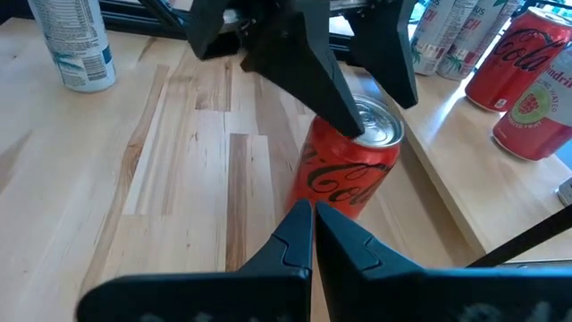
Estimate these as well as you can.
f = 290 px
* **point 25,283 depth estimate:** 0.20 metres
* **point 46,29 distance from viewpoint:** 0.29 metres
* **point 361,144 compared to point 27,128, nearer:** Point 361,144
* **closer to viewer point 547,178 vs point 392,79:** Point 392,79
